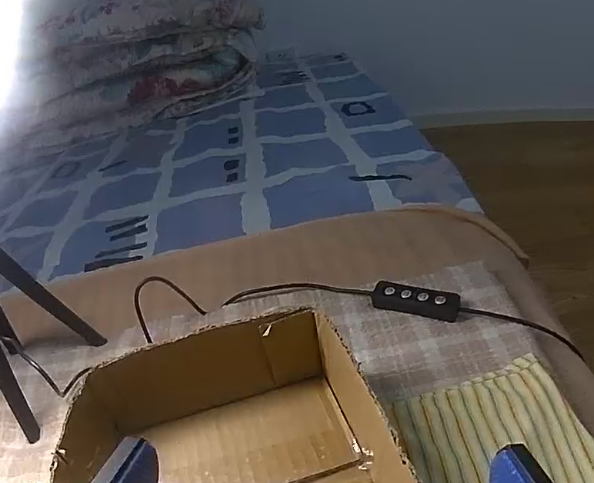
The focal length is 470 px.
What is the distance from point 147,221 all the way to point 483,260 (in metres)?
0.419

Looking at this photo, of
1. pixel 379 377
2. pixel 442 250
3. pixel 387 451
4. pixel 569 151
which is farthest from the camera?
pixel 569 151

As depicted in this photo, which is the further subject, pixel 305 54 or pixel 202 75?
pixel 305 54

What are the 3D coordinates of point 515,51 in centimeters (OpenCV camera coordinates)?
(76.0, -71.0, 147.7)

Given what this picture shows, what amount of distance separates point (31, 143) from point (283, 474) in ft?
3.361

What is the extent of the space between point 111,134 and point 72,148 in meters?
0.096

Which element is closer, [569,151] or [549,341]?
[549,341]

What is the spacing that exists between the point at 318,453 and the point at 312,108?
76.2 cm

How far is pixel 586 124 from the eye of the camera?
1550 millimetres

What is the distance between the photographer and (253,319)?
0.290 meters

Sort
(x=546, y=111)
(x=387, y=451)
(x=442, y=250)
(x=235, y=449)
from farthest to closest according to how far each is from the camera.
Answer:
(x=546, y=111), (x=442, y=250), (x=235, y=449), (x=387, y=451)

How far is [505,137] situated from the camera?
149.4 cm

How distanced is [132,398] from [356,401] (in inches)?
5.87

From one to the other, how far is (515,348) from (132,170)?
68.8cm

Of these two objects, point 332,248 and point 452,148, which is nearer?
point 332,248

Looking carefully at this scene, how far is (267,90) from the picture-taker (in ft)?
3.549

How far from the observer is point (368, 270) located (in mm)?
423

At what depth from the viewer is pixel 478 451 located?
24.3 cm

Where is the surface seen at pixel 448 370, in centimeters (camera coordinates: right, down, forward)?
(10.5, 8.7, 30.7)

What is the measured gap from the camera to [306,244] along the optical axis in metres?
0.474

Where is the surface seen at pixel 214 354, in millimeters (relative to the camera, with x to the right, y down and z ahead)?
(-53, 71, 293)

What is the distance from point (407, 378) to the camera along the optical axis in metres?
0.307

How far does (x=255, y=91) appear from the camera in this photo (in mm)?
1085
